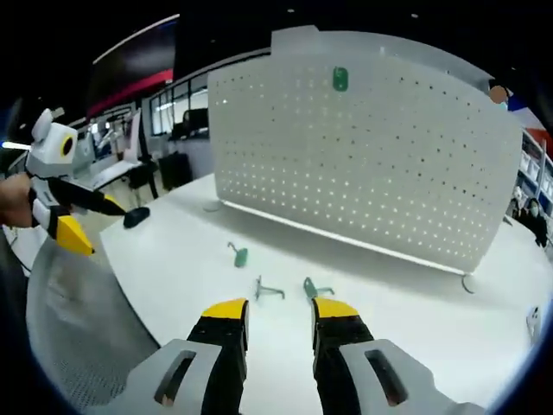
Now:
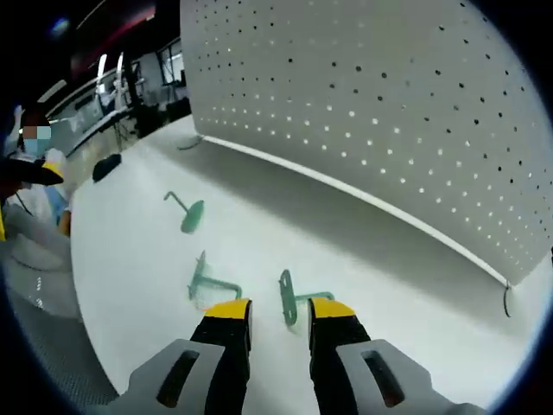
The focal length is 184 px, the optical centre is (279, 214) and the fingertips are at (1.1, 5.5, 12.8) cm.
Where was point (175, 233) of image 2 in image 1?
[230, 268]
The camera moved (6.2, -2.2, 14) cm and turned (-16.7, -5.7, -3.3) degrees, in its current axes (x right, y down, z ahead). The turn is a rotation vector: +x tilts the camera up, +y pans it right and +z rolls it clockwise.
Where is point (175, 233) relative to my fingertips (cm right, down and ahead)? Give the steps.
Same point in image 1: (230, 268)
Lens distortion: too large to triangulate
Depth ~ 18.3 cm
Right of the camera ~ -11.8 cm
Down from the camera ~ 2.1 cm
Offset = (right, down, depth) - fingertips = (-11.8, 2.1, 18.3) - (1.1, 5.5, 12.8) = (-12.9, -3.4, 5.5) cm
Would the fingertips close on that exact spot? no
